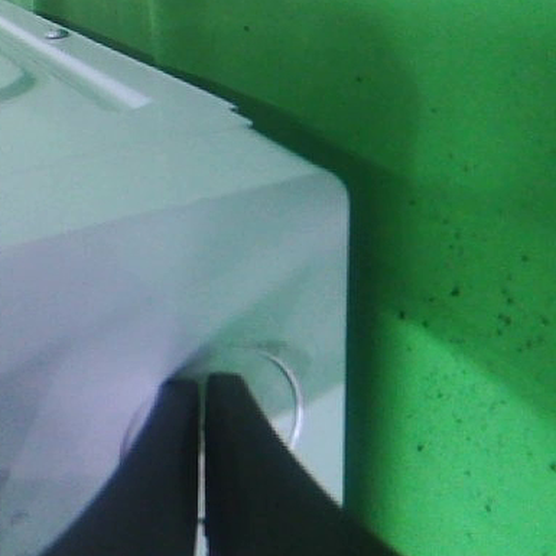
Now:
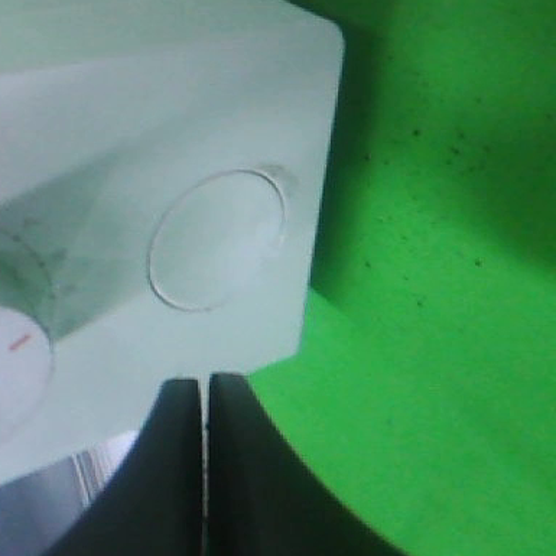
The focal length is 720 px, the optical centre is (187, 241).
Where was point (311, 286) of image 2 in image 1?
[352, 468]
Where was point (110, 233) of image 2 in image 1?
[64, 444]
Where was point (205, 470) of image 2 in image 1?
on the gripper
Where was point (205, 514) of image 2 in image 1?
on the gripper
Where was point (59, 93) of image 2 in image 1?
out of view
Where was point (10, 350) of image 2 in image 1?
out of view
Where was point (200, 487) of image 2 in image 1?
on the gripper
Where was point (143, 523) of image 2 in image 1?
on the gripper
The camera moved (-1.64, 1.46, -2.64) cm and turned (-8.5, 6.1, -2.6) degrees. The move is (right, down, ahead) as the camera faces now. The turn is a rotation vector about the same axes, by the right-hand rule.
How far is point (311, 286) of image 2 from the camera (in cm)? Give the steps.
In image 1: (352, 468)
Lens distortion: small
Without the rotation = (352, 468) rotated by (8.5, -6.1, 2.6) degrees = (261, 357)
Disparity in y = 357 - 286 = 71 px
Pixels from centre = 357 - 241 = 116 px
Depth = (focal length · move down - pixels from centre · move ahead) / disparity = (720 · 1.46 - 116 · (-2.64)) / 71 = (1051.2 - (-306.24)) / 71 = 1357.44 / 71 = 19.1 cm
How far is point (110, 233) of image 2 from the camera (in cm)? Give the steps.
In image 1: (64, 444)
Lens distortion: small
Without the rotation = (64, 444) rotated by (8.5, -6.1, 2.6) degrees = (-19, 329)
Disparity in x = -19 - 110 = -129 px
Pixels from centre = -19 - 187 = -206 px
Depth = (focal length · move right - pixels from centre · move ahead) / disparity = (720 · (-1.64) - (-206) · (-2.64)) / (-129) = (-1180.8 - 543.84) / (-129) = -1724.64 / (-129) = 13.4 cm
